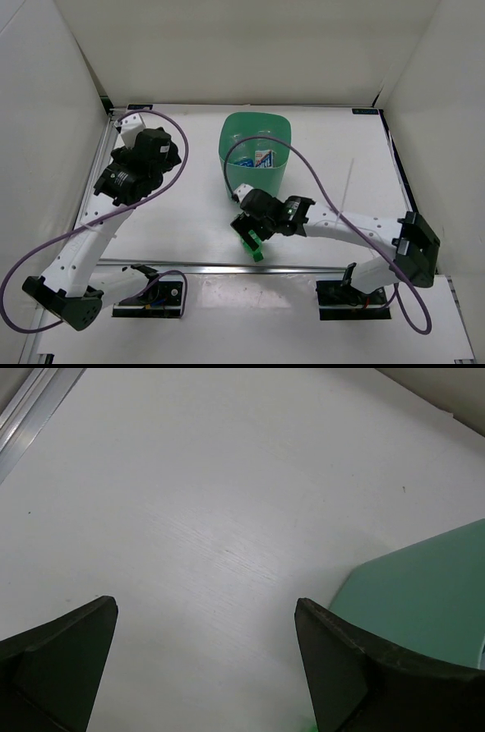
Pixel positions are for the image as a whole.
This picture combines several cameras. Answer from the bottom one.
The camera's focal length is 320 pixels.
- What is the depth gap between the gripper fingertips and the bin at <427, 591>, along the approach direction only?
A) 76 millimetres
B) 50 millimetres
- A
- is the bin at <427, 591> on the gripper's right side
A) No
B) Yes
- B
